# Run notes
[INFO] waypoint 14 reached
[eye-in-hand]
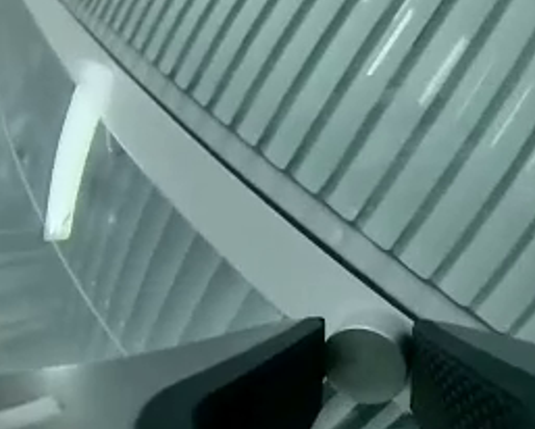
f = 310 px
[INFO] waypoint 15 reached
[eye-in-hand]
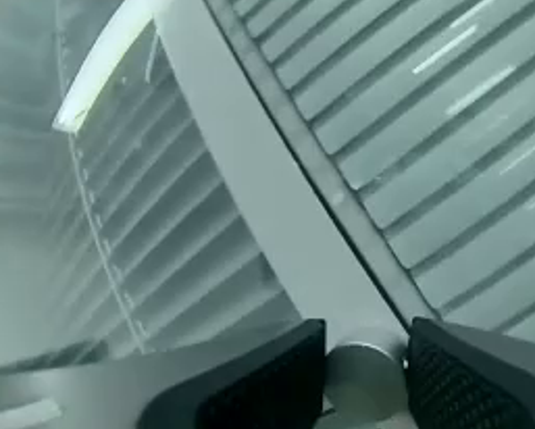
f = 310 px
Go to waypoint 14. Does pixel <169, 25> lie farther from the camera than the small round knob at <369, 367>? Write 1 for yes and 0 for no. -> 1
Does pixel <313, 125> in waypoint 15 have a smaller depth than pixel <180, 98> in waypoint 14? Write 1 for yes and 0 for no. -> 1
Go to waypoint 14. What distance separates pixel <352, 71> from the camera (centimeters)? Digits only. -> 13.4
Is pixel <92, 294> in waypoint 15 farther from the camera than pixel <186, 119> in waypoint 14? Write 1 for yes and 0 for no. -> 1
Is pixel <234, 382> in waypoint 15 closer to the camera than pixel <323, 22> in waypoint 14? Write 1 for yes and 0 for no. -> 1
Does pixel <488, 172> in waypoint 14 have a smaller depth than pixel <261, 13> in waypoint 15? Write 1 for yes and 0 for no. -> 1
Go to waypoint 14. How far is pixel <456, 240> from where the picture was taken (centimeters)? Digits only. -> 11.8
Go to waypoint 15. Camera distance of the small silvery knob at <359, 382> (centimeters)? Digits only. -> 11.3
